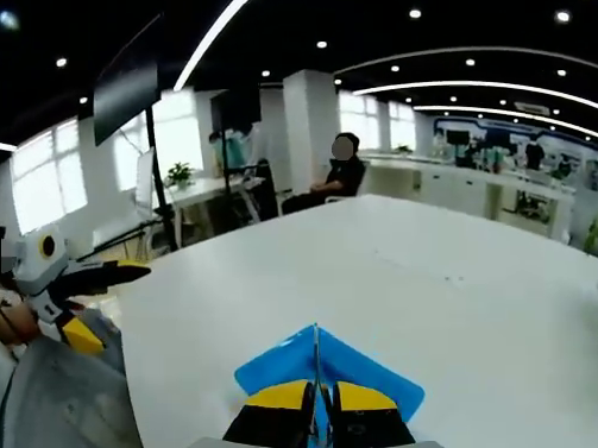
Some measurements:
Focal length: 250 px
Comparing how far the spot at pixel column 299, row 387 and the blue container at column 345, row 372 are from the camera, the farther is the blue container at column 345, row 372.
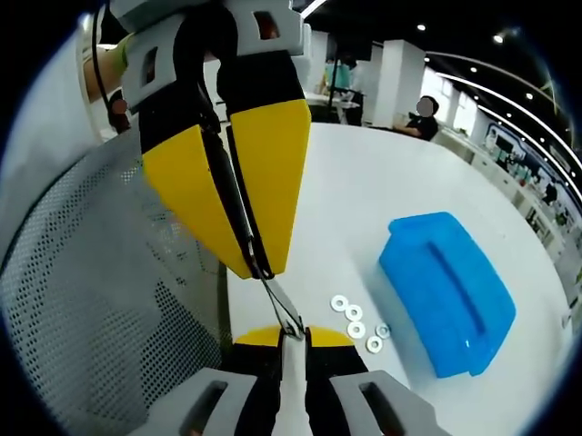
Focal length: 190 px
Comparing how far the spot at pixel column 337, row 164 and the container at column 446, row 291 are from the camera, the farther is the spot at pixel column 337, row 164.
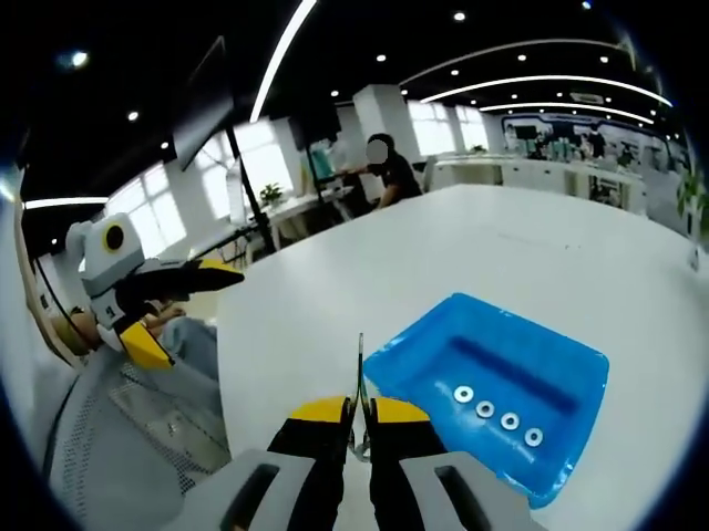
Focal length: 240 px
Comparing how far the container at column 520, row 366 and the spot at pixel column 297, row 211 are from the camera, the farther is the spot at pixel column 297, row 211.
